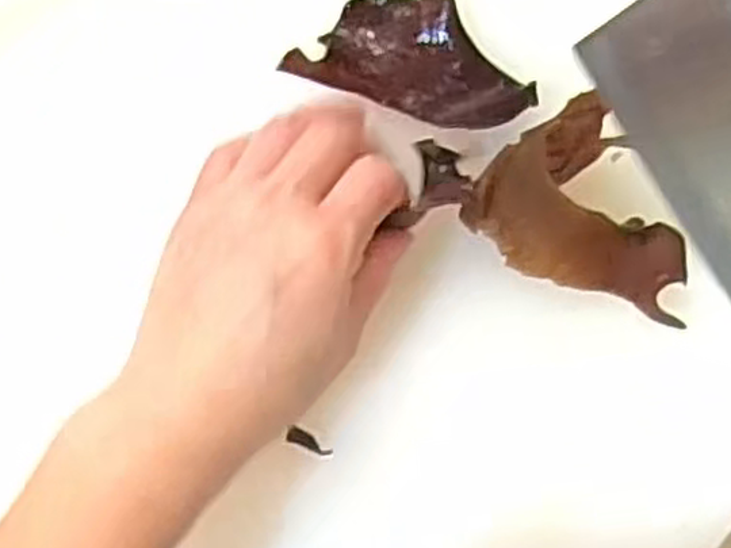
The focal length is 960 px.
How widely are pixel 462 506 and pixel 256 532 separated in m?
0.080

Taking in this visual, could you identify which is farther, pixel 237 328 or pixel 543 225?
pixel 543 225

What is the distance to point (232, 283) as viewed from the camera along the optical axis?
302 millimetres

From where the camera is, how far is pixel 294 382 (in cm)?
31.0

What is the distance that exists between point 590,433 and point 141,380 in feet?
0.561

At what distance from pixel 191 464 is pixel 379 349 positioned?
3.86 inches

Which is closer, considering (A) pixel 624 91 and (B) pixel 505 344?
(A) pixel 624 91

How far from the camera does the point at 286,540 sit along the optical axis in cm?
36.6

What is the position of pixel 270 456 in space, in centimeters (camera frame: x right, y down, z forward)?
(-3.6, 6.8, 36.4)

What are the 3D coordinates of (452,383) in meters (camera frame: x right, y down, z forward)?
(0.034, 0.042, 0.373)

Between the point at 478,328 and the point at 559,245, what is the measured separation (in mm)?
45

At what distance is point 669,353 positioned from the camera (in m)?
0.355

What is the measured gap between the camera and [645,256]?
35.3 cm

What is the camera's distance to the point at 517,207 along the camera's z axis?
0.354 m

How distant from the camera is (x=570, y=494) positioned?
37.1 cm

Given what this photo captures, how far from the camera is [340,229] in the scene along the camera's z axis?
0.308 meters

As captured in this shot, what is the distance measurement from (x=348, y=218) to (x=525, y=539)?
0.153m

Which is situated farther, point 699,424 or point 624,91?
point 699,424

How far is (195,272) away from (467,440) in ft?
0.430

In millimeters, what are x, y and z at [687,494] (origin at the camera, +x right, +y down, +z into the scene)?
(121, 83, 358)

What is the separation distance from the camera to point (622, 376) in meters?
0.362
